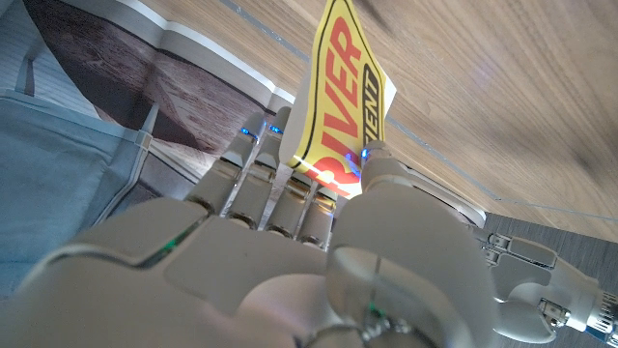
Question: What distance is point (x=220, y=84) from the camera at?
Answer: Point (x=220, y=84) sits about 0.428 meters away.

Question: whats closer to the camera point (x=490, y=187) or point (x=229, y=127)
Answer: Point (x=229, y=127), it seems.

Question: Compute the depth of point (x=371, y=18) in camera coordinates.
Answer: Close to 0.223 meters.

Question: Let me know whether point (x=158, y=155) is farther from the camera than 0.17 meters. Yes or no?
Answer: Yes

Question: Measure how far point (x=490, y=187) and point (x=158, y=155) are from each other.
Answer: About 0.744 meters.

